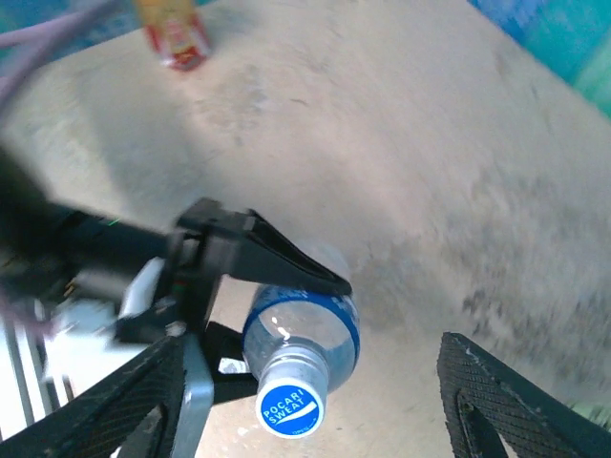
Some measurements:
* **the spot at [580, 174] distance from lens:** 453 mm
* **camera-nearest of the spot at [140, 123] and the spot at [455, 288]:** The spot at [455, 288]
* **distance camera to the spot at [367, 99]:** 505 mm
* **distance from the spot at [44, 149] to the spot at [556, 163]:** 647 mm
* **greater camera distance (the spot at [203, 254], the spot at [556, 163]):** The spot at [556, 163]
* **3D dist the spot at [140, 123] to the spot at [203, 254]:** 388 mm
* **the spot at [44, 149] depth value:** 477 mm
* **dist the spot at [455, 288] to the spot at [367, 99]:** 273 mm
